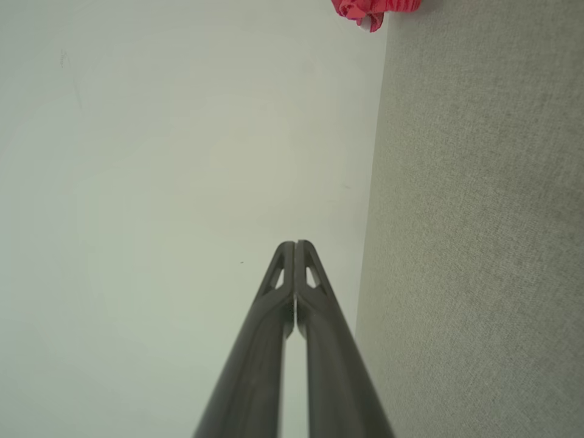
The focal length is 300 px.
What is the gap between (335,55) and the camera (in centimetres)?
54.5

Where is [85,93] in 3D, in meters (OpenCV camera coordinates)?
(-0.334, -0.202, 0.509)

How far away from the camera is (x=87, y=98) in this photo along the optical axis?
20.13 inches

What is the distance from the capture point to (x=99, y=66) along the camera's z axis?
49.9 centimetres

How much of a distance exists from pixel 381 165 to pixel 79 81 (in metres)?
0.495

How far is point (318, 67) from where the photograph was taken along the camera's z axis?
0.552 m

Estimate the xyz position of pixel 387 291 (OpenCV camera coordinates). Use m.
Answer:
(0.111, 0.084, 0.338)

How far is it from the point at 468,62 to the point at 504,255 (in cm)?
12.9

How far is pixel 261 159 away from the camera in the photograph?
22.95 inches

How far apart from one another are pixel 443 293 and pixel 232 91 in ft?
1.586

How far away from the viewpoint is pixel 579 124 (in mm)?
123

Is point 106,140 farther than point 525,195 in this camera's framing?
Yes

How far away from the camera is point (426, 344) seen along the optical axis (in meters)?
0.244

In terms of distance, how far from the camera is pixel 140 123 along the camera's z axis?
0.527 metres

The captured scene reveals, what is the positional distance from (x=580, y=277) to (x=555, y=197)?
38 mm

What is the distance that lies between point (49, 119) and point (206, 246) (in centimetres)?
33.0

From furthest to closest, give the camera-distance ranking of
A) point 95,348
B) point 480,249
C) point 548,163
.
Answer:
point 95,348 > point 480,249 > point 548,163

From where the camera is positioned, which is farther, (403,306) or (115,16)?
(115,16)

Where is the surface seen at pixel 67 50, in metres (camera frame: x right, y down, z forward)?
(-0.348, -0.261, 0.488)

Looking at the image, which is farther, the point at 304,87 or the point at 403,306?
the point at 304,87

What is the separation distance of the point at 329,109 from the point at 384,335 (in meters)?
0.417

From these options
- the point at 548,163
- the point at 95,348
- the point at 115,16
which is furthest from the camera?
the point at 95,348

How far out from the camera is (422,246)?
0.832 ft
